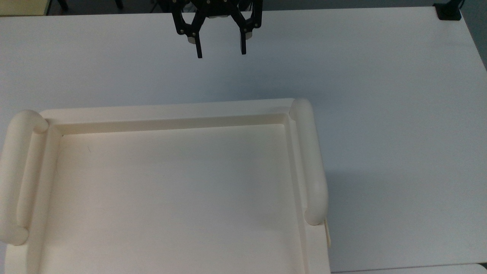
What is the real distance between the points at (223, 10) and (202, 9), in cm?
3.3
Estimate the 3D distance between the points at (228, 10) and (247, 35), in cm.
5.8
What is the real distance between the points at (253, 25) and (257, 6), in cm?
3.1
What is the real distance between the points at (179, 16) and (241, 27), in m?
0.098
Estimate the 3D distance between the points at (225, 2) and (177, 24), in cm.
8.3
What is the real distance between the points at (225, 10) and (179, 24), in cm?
7.6
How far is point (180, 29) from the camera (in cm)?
53.7
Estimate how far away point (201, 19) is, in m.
0.525
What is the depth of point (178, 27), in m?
0.536
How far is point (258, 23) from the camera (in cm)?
54.4
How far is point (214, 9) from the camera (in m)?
0.523
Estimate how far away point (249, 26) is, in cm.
55.1
